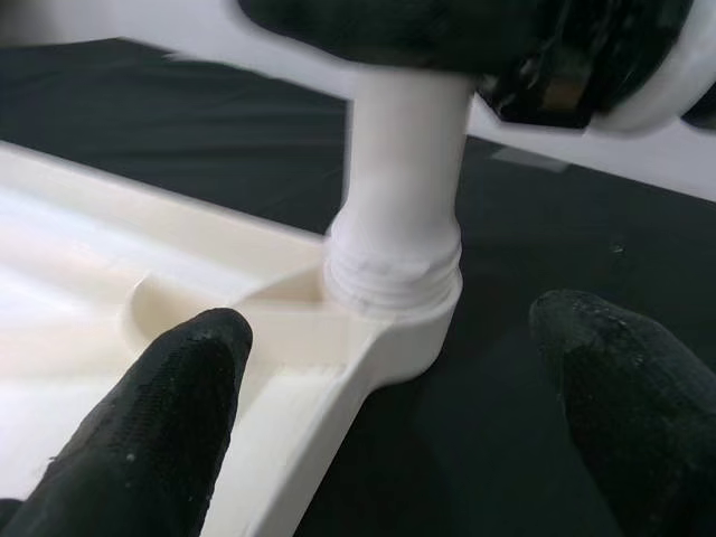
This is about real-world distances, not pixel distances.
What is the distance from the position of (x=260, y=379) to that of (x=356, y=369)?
0.045 meters

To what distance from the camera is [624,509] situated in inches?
2.64

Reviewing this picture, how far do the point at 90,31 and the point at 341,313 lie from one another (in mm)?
936

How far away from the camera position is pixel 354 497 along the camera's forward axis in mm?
182

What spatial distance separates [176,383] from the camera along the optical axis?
0.228 ft

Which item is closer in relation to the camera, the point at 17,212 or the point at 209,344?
the point at 209,344

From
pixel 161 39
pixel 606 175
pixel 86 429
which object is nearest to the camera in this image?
pixel 86 429

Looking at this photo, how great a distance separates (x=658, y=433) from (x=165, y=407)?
71 millimetres

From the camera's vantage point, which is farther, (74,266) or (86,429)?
(74,266)

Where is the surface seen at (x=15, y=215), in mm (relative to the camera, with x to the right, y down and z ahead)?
(-223, -37, 291)

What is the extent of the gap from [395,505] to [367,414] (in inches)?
1.67

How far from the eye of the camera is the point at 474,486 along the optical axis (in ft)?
0.608

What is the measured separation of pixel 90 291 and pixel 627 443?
0.265 metres

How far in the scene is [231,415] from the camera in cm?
8.6

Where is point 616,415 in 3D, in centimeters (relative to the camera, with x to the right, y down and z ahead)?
(4.1, 2.3, 7.1)

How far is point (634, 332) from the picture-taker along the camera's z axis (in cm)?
7.5

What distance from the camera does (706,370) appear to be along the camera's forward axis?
67mm

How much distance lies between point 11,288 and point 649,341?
0.992ft

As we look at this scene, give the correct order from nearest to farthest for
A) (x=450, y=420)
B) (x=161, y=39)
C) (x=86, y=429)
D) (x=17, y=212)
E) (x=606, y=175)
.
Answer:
1. (x=86, y=429)
2. (x=450, y=420)
3. (x=17, y=212)
4. (x=606, y=175)
5. (x=161, y=39)

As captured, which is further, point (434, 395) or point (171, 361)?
point (434, 395)

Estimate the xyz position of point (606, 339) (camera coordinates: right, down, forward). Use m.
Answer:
(0.042, 0.012, 0.077)

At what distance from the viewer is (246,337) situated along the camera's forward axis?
0.100 m

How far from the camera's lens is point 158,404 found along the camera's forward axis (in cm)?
6.6
